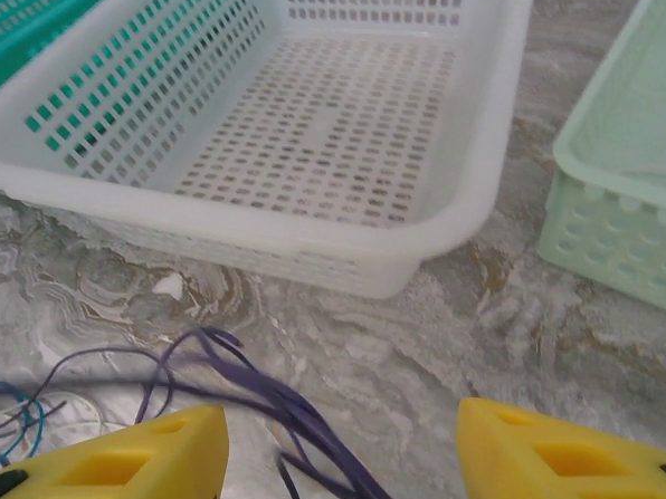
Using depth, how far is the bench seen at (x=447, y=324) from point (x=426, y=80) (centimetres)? It comes to 21.7 cm.
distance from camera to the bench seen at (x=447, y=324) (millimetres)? Looks like 238 mm.
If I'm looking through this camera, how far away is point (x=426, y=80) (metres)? That's 0.360 m.
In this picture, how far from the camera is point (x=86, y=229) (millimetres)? 319 mm.
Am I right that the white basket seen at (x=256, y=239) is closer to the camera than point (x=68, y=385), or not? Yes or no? yes
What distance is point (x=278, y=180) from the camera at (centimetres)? Roughly 31.2 cm from the viewpoint.
